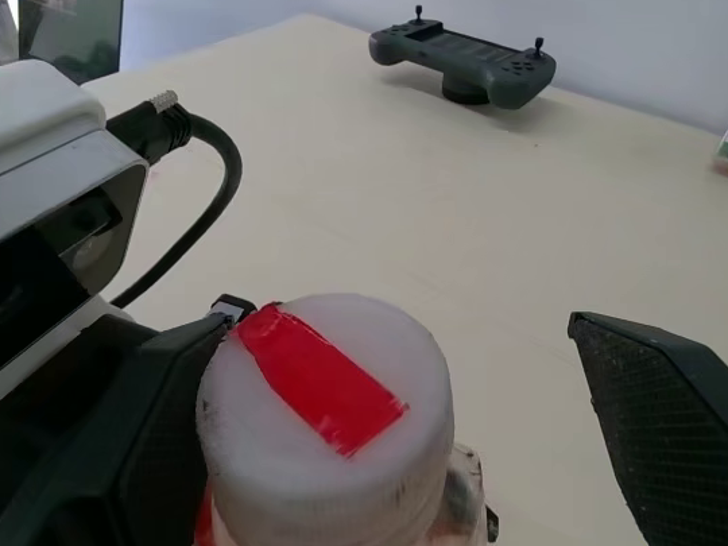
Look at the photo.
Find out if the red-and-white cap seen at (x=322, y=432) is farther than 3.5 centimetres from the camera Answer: yes
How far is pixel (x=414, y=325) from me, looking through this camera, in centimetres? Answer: roughly 9.5 centimetres
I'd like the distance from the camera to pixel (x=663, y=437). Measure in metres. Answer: roughly 0.073 metres
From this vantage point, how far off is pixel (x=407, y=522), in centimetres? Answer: roughly 8.1 centimetres
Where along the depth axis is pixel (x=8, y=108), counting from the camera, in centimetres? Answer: roughly 9.1 centimetres
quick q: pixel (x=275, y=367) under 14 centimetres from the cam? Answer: yes
